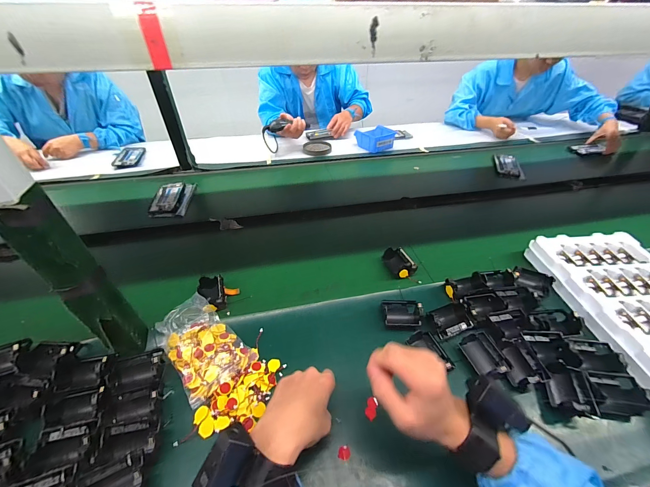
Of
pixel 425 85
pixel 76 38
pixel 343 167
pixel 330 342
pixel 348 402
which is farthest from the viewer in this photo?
pixel 425 85

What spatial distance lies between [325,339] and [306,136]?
958mm

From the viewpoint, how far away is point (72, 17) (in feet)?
0.78

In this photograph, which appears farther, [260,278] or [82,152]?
[82,152]

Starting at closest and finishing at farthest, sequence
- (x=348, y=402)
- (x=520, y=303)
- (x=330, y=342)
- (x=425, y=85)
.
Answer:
(x=348, y=402), (x=330, y=342), (x=520, y=303), (x=425, y=85)

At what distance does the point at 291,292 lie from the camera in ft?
1.98

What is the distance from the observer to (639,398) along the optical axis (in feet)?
1.37

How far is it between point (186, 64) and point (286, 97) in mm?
1130

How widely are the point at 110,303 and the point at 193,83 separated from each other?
36.30 inches

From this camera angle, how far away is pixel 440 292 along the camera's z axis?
57.3cm

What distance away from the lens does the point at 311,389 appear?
35.6cm

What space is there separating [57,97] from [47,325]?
0.97m

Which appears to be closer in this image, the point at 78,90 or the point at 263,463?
the point at 263,463

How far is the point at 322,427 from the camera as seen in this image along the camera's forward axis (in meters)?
0.34

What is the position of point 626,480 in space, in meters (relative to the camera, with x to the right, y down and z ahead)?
(0.389, 0.306, 0.361)

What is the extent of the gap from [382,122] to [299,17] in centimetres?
254.2

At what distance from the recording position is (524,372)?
1.471 ft

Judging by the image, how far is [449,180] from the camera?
1.00m

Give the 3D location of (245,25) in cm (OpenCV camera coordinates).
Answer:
(-7.4, -20.4, 26.4)

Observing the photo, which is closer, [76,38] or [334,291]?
[76,38]

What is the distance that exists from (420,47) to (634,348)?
565 millimetres

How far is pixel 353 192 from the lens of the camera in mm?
1013

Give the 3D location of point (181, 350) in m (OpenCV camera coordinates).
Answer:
(-0.238, 0.179, 0.466)
